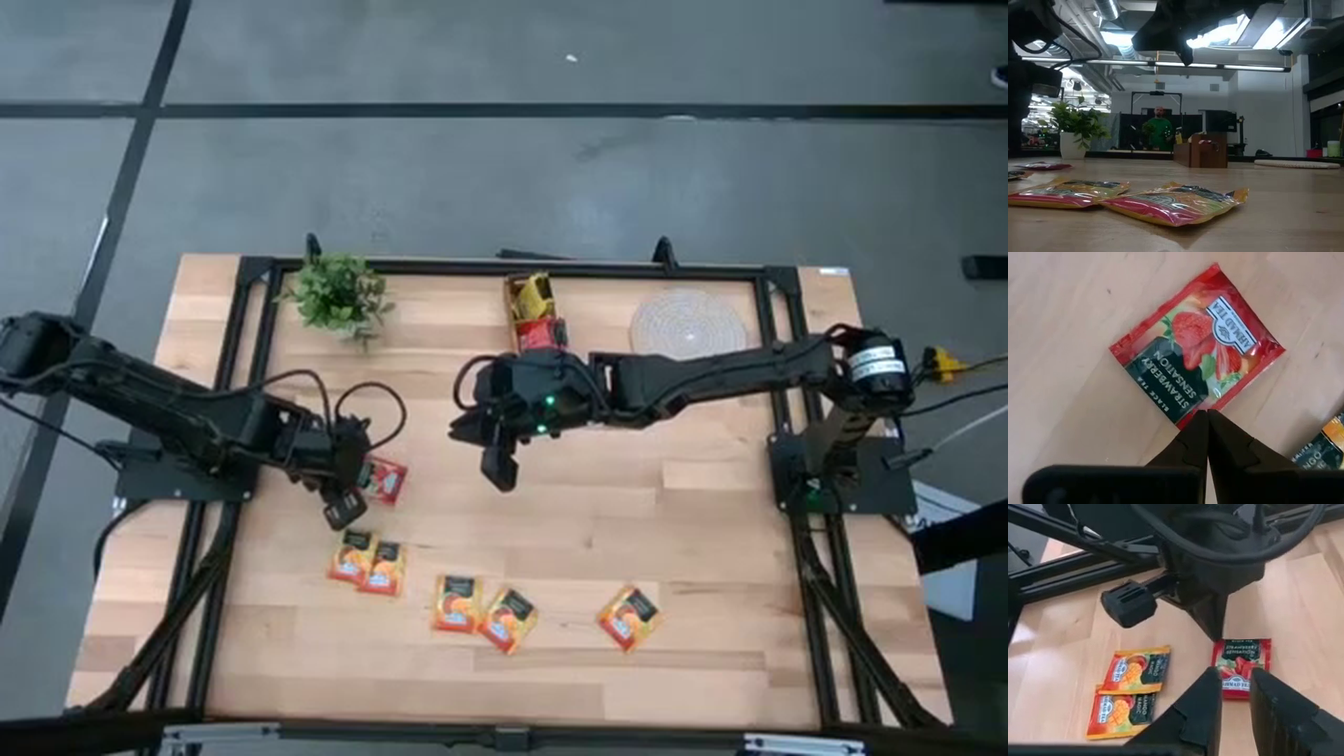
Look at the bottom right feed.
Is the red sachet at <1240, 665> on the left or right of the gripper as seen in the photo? Right, I think.
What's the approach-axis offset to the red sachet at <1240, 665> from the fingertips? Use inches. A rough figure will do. Roughly 8 inches ahead of the tips.
